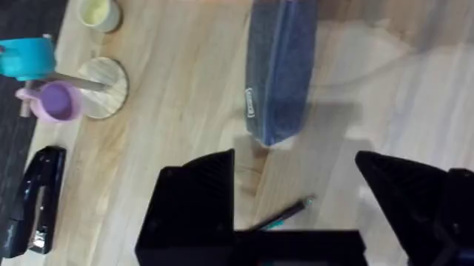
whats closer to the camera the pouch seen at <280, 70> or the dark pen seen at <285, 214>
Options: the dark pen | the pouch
the pouch
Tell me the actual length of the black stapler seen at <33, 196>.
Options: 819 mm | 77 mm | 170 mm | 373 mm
170 mm
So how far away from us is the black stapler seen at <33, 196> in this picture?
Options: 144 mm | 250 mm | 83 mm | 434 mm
434 mm
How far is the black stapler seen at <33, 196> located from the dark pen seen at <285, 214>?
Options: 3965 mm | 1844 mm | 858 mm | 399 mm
399 mm
